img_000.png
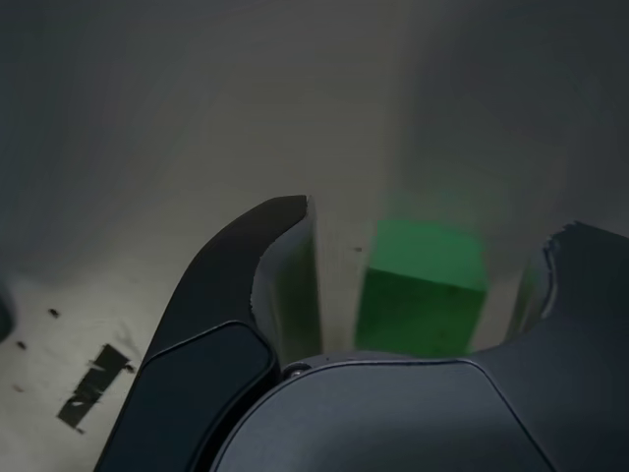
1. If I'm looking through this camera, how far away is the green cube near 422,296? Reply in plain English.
12.7 centimeters, roughly.
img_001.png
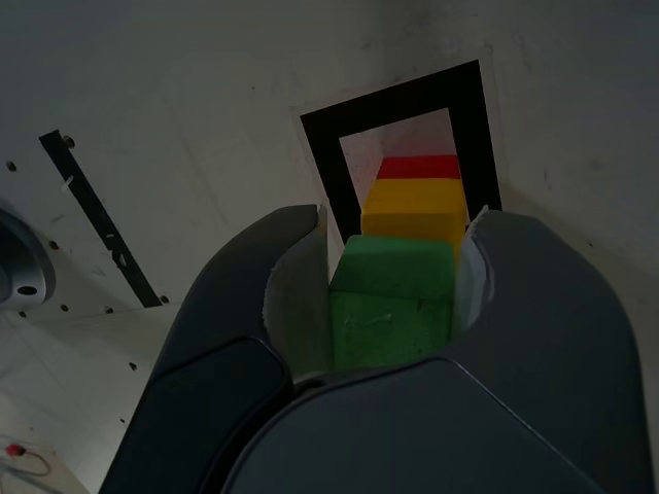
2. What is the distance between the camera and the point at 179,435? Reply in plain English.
Approximately 6.0 centimeters.
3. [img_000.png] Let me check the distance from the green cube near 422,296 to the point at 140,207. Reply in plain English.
My estimate is 14.7 centimeters.
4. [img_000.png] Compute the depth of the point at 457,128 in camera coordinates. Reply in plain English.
Its depth is about 13.8 centimeters.
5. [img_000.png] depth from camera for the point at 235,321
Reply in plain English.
The depth is 7.3 centimeters.
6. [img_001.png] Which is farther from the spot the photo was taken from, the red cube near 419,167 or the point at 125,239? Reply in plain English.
Looks like the point at 125,239.
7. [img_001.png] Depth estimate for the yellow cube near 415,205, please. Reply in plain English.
15.2 centimeters from the camera.
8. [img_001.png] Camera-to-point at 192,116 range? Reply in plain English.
About 24.7 centimeters from the camera.
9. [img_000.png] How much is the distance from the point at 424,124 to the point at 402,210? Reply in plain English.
3.6 centimeters
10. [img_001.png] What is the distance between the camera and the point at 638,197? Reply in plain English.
Its depth is about 20.9 centimeters.
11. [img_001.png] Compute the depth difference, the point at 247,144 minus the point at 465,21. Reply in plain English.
It's 5.7 centimeters farther away.
